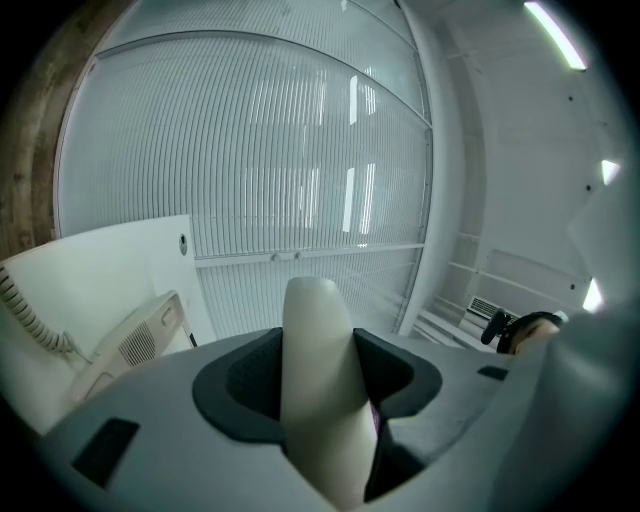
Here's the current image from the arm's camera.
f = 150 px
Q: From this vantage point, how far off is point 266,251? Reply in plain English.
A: 61.5 centimetres or so.
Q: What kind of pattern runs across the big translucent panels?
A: Thin parallel ridges
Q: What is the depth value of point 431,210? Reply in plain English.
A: Maybe 111.9 centimetres.
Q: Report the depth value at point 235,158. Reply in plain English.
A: The camera is 46.3 centimetres from point 235,158.
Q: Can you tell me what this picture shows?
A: A fisheye view from a gripper shows a pale rounded object between dark pads, with ribbed translucent panels, a white device with a coiled cord, and bright ceiling lights around it.
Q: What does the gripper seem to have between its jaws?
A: A smooth, off-white rounded object
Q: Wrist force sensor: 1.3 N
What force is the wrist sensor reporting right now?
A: The wrist force sensor reads 1.3 N.
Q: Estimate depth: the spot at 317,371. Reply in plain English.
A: Roughly 8.4 centimetres from the viewpoint.
